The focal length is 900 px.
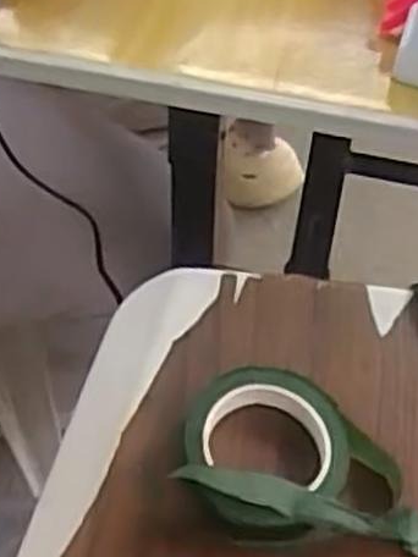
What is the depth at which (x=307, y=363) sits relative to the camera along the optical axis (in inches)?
15.25

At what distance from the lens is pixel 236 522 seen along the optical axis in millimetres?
339

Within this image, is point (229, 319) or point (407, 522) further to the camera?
point (229, 319)

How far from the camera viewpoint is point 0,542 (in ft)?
1.743

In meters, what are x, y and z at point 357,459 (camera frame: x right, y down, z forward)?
(0.057, 0.070, 0.369)

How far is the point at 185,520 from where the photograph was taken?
1.121ft

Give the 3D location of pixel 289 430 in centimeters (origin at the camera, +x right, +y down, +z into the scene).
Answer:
(3.1, 5.9, 37.1)

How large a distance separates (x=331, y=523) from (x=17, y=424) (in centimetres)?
66.5

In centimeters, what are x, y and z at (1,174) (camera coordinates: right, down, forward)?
(-16.3, -8.2, 69.9)

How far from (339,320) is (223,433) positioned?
7.5 cm

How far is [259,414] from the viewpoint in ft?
1.229

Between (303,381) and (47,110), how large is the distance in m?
0.445

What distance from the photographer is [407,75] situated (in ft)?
1.521

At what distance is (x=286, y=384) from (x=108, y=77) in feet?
0.634

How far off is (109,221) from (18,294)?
9.6cm

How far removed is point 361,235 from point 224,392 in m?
0.331

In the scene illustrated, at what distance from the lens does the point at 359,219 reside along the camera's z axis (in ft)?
2.164

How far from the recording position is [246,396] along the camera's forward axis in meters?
0.371

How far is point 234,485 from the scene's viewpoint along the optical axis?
339mm
